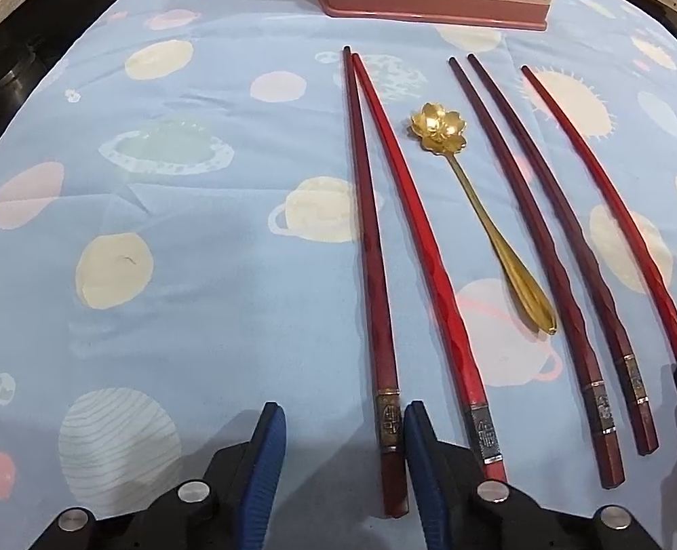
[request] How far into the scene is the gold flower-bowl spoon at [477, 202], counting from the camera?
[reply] 17.1 centimetres
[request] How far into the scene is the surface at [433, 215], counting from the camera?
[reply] 16.6 centimetres
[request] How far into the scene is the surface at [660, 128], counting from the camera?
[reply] 21.9 centimetres
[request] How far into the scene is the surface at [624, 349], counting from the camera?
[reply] 13.6 centimetres
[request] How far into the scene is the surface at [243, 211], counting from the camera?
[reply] 16.3 centimetres
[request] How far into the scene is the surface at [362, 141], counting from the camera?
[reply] 18.4 centimetres
